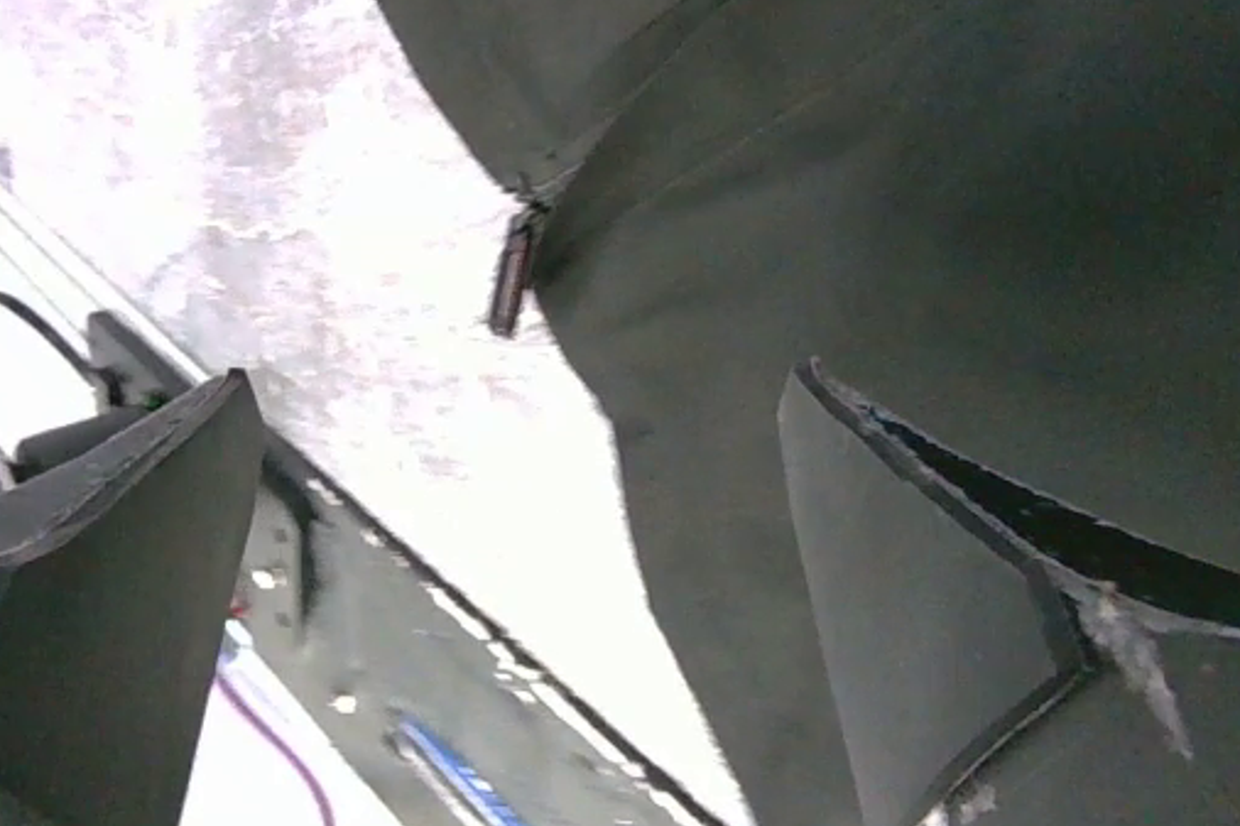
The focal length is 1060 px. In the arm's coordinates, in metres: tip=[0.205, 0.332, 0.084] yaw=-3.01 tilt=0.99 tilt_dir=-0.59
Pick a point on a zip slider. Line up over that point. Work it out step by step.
Zip slider: pixel (518, 248)
Where the gripper would land: (814, 294)
Gap right in the image ≈ -0.082 m
Gap up in the image ≈ -0.008 m, ignoring height (the point only appears above the landing spot because of the viewpoint)
Image right, in the arm's axes = (cos(yaw), sin(yaw)) = (cos(-3.01), sin(-3.01)) = (-0.991, -0.131)
Image up, in the arm's axes = (-sin(yaw), cos(yaw)) = (0.131, -0.991)
Move = gap right × image right + gap up × image up = -0.082 × (-0.991, -0.131) + (-0.008) × (0.131, -0.991) = (0.080, 0.019) m
Target = tip + move = (0.205, 0.332) + (0.080, 0.019) = (0.285, 0.351) m
Distance to move = √(0.080² + 0.019²) = 0.082 m
Already lined up (within 0.02 m)? 0.082 ≥ 0.02, so no
